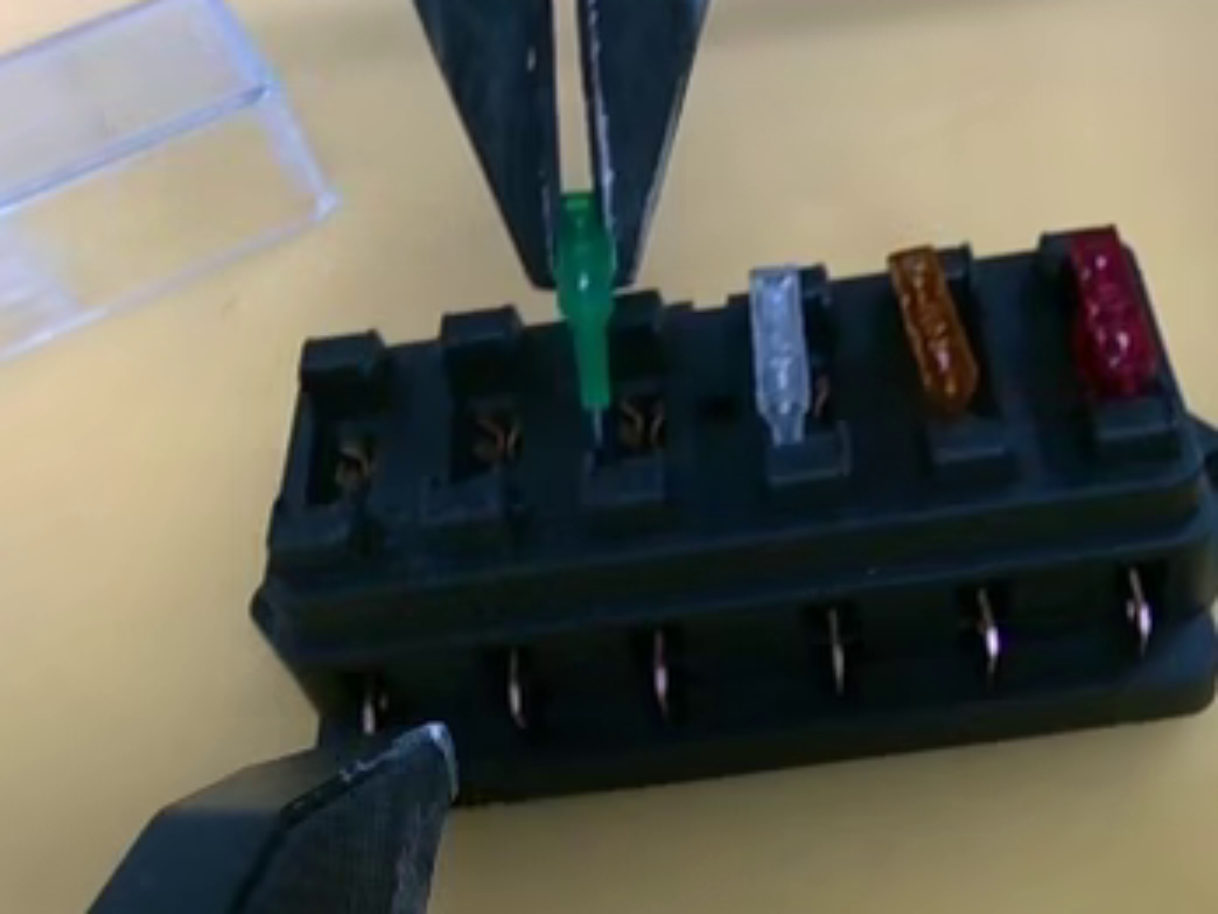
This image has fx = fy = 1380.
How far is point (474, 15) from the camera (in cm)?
12.9
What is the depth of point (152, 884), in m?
0.070
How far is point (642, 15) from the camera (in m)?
0.131
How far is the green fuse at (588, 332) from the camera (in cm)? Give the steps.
Physical size ≈ 2.5 cm
Endpoints: (576, 193), (598, 430)
Apparent size = √((598 - 576)² + (430 - 193)²) = 238 px
Depth = focal length × physical size / apparent size = 1380 × 2.5 / 238 = 14.5 cm
